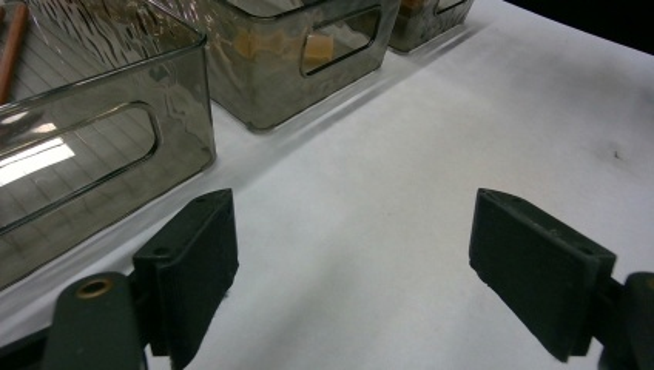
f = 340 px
the spot at (x=395, y=42) depth value:
321 millimeters
the spot at (x=227, y=245) depth value:
91 millimeters
closer: the spot at (x=457, y=190) or the spot at (x=366, y=258):
the spot at (x=366, y=258)
the spot at (x=576, y=150) camera distance:
266 millimeters
camera range to the spot at (x=167, y=341):
68 millimeters
camera range to the spot at (x=531, y=352):
154 millimeters
